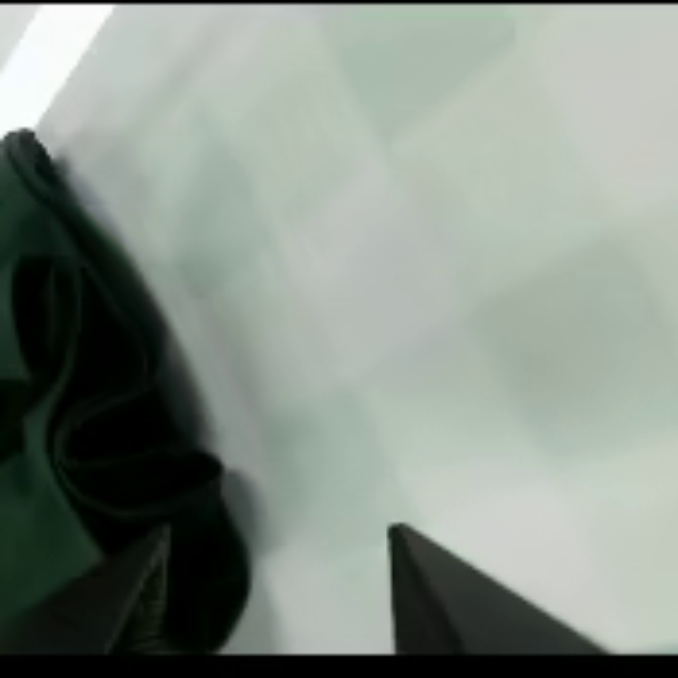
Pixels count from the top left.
How much farther into the scene does point (1, 257) lie than point (420, 555)?
=> 3.8 inches
Is point (416, 598) or point (218, 474) the nearer one?
=> Point (416, 598)
I'd like the distance from the camera to point (455, 230).
=> 8.0 inches
Need depth of point (149, 195) from the camera.
=> 10.3 inches
What's the distance to point (373, 149) from the camera position?
=> 8.2 inches
How far is point (455, 230) to point (416, 598)?
=> 3.2 inches
